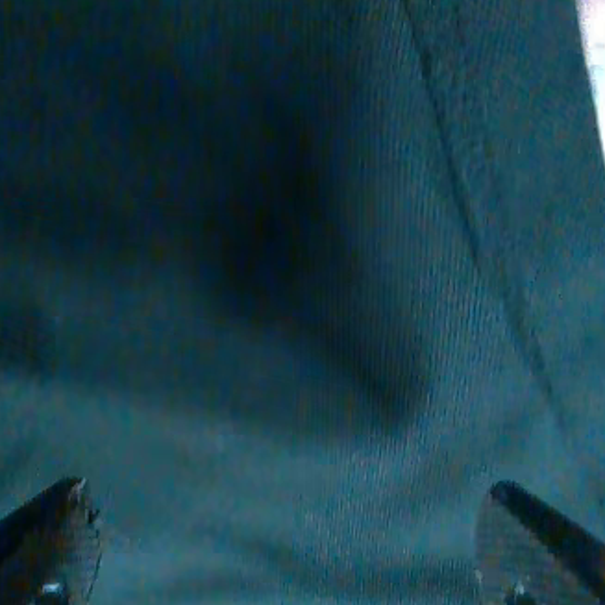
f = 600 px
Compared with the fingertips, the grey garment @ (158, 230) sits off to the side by 23mm to the left.
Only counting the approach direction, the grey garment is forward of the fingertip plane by 29mm.
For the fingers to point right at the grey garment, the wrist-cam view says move up.
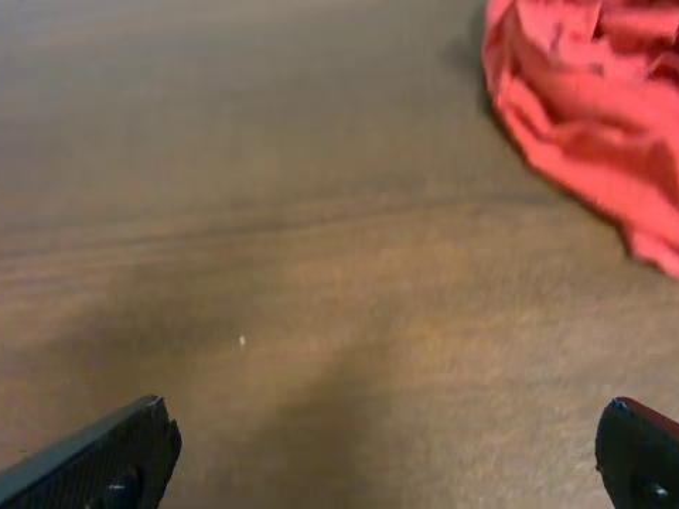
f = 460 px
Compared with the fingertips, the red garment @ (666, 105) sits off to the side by 149mm to the right.
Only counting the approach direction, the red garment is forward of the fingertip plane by 182mm.
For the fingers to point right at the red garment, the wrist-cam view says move up.
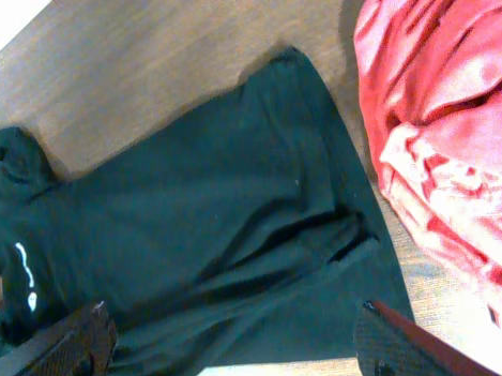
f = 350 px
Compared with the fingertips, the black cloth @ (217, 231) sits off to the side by 16mm to the left.
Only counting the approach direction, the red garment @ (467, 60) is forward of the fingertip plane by 133mm.
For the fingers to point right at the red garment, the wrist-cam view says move up.
